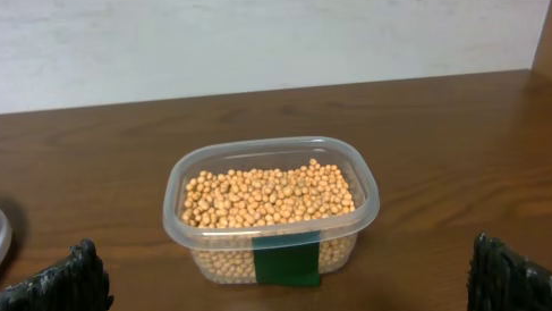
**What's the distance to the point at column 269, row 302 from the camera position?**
Looks like 281 mm.

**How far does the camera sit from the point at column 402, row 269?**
298 mm.

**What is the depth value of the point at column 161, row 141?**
Approximately 503 mm.

